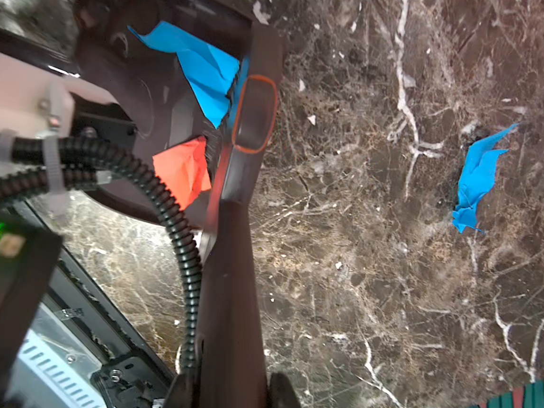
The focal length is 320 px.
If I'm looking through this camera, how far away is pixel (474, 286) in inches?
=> 15.7
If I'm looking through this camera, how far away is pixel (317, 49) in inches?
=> 10.3
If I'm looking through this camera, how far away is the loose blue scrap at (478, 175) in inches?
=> 12.9
